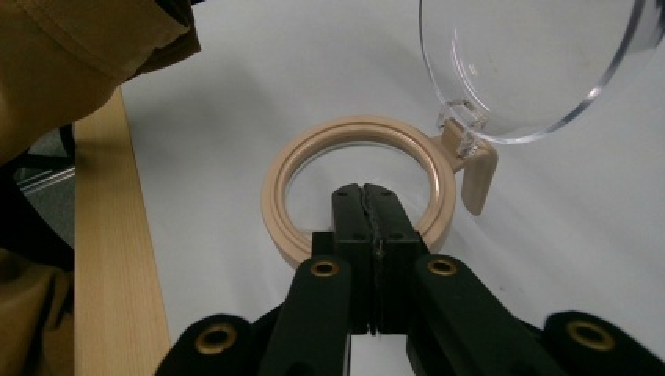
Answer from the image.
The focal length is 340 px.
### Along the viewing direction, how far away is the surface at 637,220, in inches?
Roughly 8.3 inches

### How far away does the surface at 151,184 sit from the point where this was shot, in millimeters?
Roughly 278 millimeters

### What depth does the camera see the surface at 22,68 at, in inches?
Roughly 8.6 inches

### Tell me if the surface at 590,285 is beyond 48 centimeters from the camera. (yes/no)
No

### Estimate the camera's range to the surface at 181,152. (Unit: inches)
Roughly 11.6 inches

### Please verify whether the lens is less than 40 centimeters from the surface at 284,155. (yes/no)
Yes

